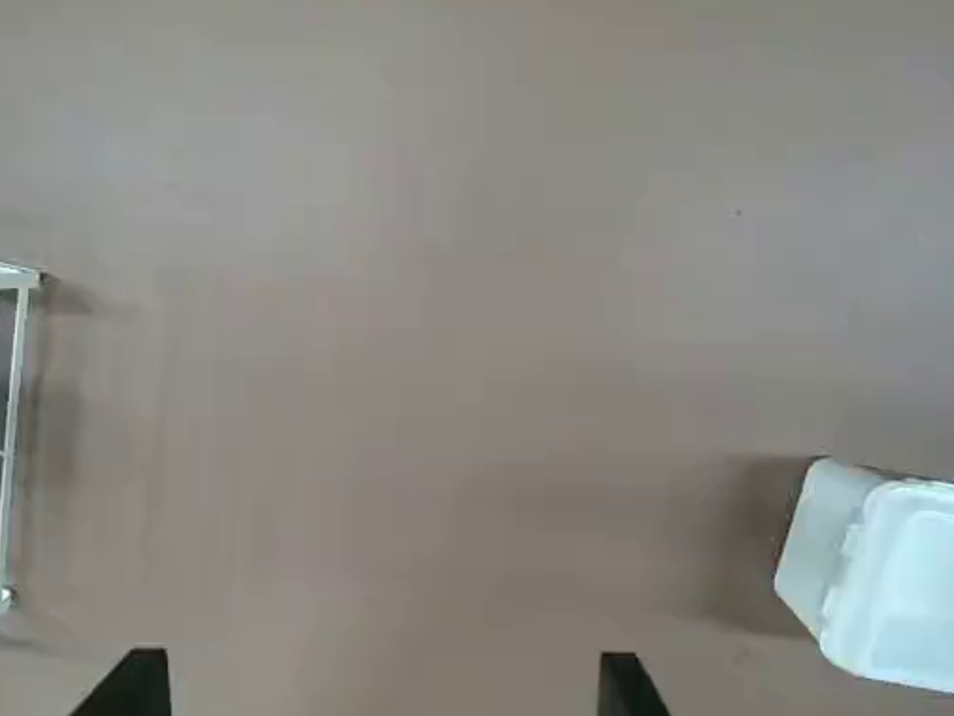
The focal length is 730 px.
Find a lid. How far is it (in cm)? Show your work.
Position in the image: (924, 609)
Endpoints: (920, 687), (953, 486)
Size in pixels = sqrt((953 - 920)^2 + (687 - 486)^2) = 204 px
True size: about 15.2 cm
Distance = focal length * true size / size in pixels = 730 * 15.2 / 204 = 54.4 cm
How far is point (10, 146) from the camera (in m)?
0.59
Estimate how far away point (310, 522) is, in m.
0.65
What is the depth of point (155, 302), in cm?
61.3
